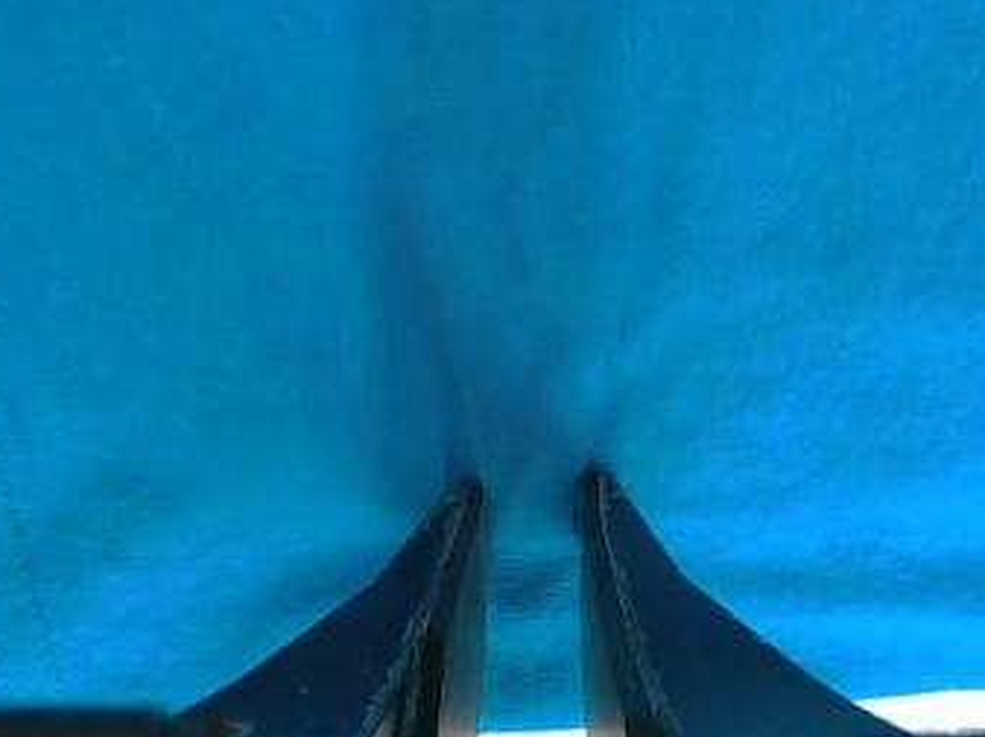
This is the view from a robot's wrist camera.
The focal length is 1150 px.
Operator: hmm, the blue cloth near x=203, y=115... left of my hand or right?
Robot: left
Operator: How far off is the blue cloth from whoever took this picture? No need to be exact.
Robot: roughly 12 centimeters
